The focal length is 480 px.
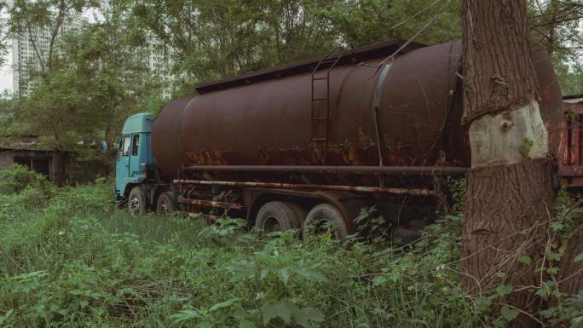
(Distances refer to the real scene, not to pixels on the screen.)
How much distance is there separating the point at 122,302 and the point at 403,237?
3.36 meters

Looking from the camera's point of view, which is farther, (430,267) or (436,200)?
(436,200)

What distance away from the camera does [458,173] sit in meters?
5.25

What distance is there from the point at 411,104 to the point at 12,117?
21.5m

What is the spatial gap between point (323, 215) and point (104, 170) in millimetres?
18307

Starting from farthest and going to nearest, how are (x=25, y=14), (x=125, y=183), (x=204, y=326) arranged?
(x=25, y=14), (x=125, y=183), (x=204, y=326)

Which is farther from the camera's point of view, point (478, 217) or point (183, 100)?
point (183, 100)

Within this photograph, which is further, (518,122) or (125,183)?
(125,183)

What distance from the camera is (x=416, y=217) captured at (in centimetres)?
609

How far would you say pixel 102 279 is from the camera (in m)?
4.46

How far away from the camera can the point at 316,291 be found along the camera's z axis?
3.62 m

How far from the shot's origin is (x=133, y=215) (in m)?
9.42

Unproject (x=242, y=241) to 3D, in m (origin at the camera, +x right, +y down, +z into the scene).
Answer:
(-0.59, 0.93, 5.71)

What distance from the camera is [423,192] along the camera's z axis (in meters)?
5.58

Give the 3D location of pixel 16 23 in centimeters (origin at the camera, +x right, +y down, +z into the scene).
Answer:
(-1247, -638, 2156)

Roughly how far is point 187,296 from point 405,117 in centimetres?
332

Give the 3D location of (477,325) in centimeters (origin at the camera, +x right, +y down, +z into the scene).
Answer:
(121, 105, 309)

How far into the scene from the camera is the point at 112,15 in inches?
805

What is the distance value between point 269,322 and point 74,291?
1820 millimetres

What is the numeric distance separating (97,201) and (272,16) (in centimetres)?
691

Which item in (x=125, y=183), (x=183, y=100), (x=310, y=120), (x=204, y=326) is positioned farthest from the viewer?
(x=125, y=183)

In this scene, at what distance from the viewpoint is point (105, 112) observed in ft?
63.1

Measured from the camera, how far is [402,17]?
11.2 m
